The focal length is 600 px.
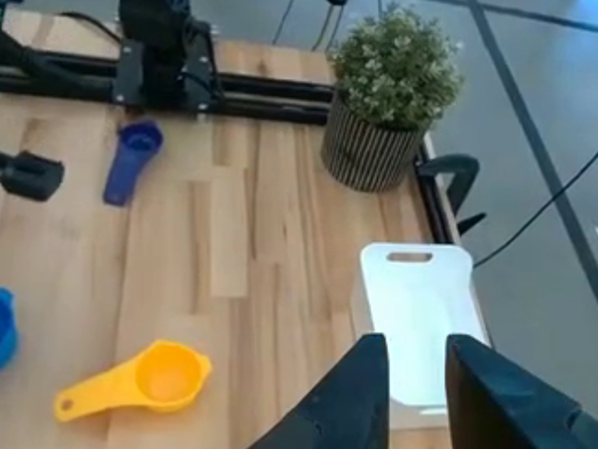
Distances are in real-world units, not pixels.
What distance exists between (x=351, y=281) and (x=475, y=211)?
1.503 m

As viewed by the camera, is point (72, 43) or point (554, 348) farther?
point (554, 348)

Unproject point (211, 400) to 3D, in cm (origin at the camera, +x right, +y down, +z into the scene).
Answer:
(-8.7, 17.8, 61.1)

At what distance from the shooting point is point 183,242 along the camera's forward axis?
73.2 centimetres

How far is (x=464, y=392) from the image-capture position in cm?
8.8

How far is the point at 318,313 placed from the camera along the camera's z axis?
700mm

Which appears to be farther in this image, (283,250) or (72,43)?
(72,43)

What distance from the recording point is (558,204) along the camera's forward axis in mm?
2227

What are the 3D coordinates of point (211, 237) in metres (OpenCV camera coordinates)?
(-0.103, 0.017, 0.745)

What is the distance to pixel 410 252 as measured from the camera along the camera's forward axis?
690 mm

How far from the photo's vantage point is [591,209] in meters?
2.247

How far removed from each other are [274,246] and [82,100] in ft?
1.114

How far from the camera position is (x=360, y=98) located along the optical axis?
72.5 centimetres

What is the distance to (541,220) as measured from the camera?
2.151 m

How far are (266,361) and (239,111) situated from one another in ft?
1.297

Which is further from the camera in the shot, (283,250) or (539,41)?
(539,41)

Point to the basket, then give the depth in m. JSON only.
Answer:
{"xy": [416, 333], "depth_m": 0.637}

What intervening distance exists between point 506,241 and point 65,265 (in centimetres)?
168.7
